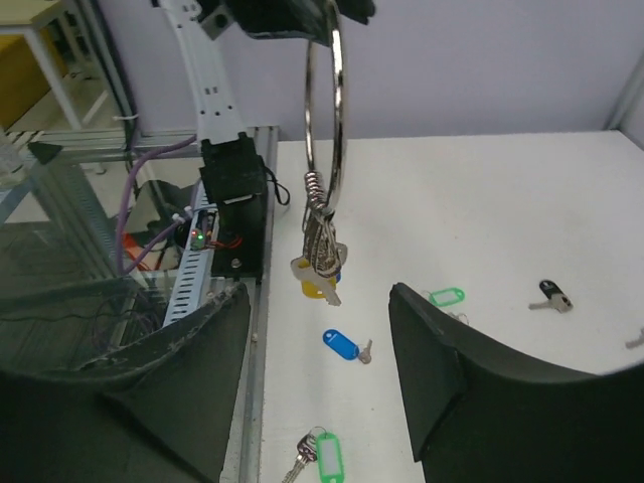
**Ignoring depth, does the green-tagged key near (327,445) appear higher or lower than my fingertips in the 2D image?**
In the 2D image, the green-tagged key near (327,445) appears lower than the fingertips.

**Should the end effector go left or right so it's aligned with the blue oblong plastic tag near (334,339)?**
Looks like right.

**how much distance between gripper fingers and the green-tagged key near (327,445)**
Roughly 28.7 cm.

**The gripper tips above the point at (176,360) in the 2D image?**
Yes.

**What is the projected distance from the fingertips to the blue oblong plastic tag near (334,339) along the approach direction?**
Estimated 12.3 cm.

